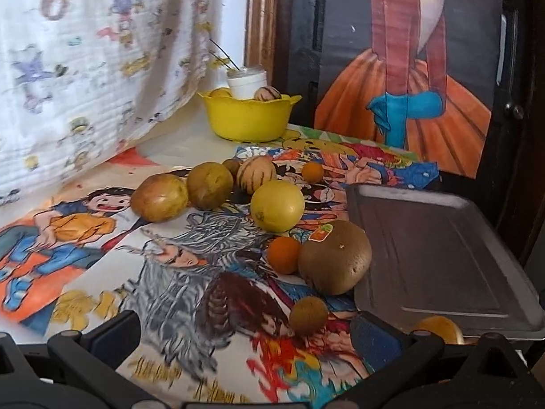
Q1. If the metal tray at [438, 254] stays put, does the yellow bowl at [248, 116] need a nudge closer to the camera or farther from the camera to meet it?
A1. closer

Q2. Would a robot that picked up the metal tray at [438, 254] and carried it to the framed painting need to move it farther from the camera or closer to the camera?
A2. farther

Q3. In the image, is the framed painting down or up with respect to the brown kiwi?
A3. up

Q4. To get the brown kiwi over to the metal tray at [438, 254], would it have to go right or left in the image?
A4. right

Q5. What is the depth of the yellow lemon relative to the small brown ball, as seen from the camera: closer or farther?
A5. farther

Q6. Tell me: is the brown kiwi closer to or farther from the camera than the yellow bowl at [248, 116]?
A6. closer

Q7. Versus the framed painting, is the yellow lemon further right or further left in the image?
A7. left

